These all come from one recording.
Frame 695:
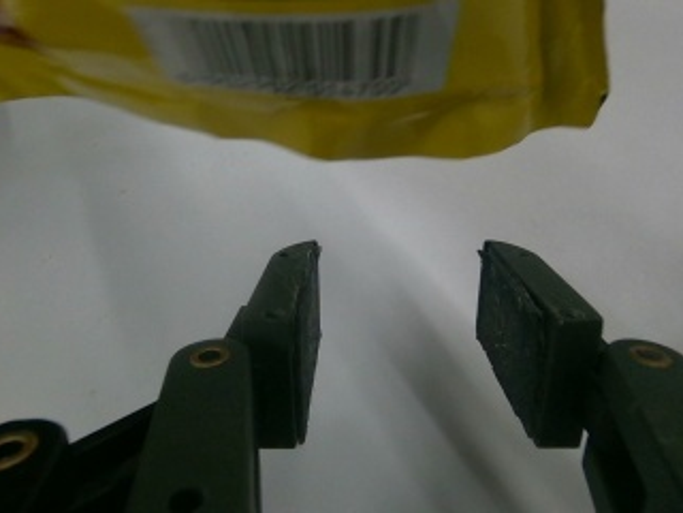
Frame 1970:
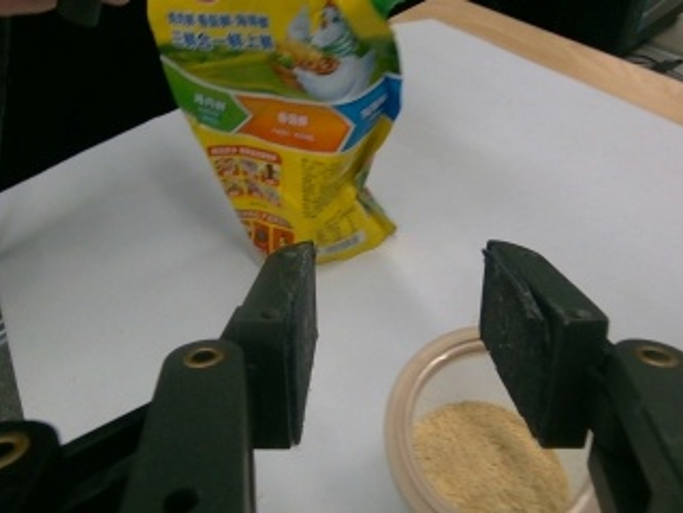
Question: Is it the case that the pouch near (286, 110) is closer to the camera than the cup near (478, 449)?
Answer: No

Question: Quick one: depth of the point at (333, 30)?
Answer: Roughly 8.2 inches

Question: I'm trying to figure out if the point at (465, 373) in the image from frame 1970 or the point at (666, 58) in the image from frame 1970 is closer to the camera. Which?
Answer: The point at (465, 373) in the image from frame 1970

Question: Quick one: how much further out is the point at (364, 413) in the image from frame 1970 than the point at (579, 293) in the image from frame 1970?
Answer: Roughly 7.1 inches

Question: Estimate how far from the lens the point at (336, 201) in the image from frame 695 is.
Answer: Roughly 7.0 inches

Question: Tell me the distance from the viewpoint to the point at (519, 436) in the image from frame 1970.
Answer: Roughly 8.3 inches

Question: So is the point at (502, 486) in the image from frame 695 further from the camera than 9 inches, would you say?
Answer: No

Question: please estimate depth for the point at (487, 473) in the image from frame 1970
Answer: Roughly 7.8 inches

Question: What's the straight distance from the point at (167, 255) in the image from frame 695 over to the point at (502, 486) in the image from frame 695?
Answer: Roughly 5.5 inches

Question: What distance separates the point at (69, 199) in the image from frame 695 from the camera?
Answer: Roughly 8.4 inches

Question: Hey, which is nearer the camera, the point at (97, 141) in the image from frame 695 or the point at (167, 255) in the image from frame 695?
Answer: The point at (167, 255) in the image from frame 695

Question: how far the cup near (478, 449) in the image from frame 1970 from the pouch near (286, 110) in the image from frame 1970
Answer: Roughly 7.6 inches

